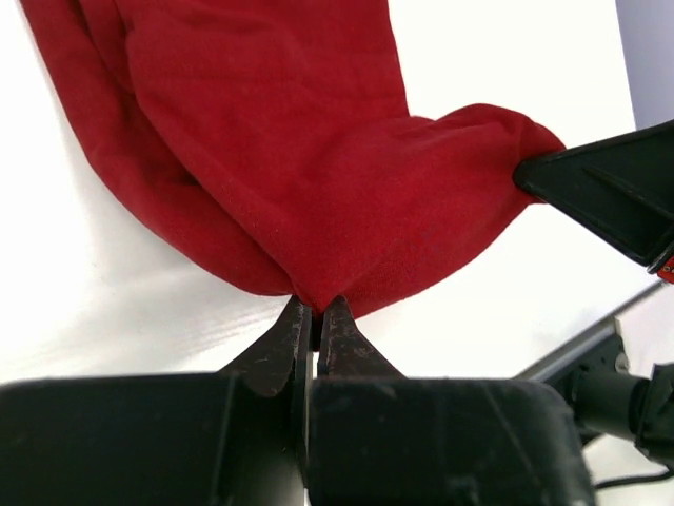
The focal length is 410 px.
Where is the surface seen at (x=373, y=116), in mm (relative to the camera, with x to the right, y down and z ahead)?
(24, -103, 298)

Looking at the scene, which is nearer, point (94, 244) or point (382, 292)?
point (382, 292)

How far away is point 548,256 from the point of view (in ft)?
1.404

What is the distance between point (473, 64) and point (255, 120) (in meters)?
0.244

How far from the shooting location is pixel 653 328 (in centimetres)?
52.9

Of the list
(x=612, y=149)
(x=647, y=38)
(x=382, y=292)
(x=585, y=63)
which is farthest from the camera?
(x=647, y=38)

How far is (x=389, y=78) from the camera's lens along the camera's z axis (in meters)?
0.311

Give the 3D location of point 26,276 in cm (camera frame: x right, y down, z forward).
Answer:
(-15.5, 0.9, 20.2)

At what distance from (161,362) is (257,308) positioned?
0.208 ft

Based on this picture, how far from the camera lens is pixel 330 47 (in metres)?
0.285

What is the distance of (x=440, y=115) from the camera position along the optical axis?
1.164ft

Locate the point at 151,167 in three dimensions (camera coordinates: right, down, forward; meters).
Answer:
(-0.099, -0.048, 0.214)

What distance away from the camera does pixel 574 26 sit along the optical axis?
474 mm

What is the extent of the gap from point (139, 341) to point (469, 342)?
264 mm

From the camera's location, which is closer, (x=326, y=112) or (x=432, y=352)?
(x=326, y=112)

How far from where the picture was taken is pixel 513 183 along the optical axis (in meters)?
0.227

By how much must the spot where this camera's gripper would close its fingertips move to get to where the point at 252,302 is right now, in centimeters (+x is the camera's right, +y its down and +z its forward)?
(-5.0, 1.1, 11.2)

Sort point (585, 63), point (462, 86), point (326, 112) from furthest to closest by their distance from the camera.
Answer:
point (585, 63) > point (462, 86) > point (326, 112)

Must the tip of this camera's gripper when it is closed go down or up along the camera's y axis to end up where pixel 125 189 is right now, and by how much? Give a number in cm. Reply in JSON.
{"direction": "up", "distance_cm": 5.2}

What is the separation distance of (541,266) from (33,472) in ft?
1.492

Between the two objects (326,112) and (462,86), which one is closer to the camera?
(326,112)

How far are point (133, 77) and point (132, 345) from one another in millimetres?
141

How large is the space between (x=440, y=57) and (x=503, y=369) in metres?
0.289

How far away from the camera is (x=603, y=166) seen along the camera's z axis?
7.94 inches

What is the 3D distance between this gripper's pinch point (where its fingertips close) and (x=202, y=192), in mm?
103

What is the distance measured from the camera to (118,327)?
0.222 metres

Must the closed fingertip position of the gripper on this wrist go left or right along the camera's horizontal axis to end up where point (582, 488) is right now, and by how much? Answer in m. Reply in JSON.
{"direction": "right", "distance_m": 0.023}
